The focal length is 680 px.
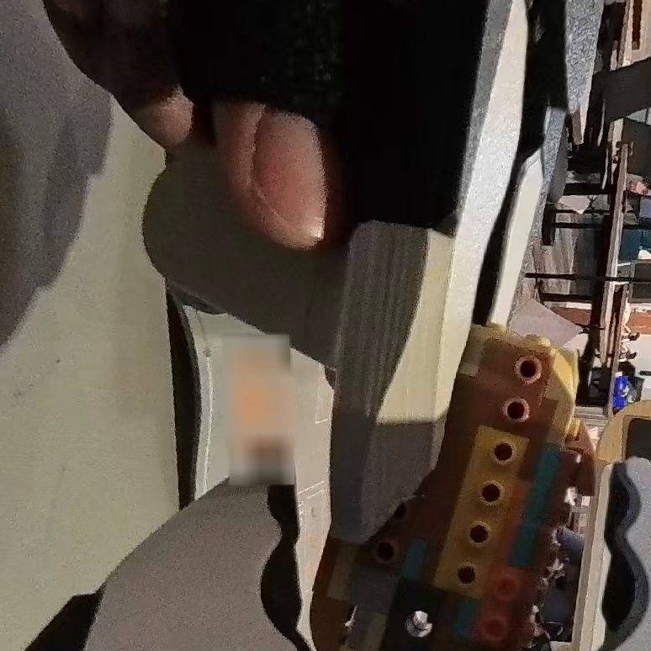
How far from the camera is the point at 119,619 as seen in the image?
0.281ft

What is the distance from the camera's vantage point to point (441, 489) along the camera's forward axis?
12.2cm

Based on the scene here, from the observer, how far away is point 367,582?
0.401ft

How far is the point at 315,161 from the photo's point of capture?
0.367 feet

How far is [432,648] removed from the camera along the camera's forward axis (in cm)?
11.6

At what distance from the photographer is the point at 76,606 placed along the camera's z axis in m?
0.090
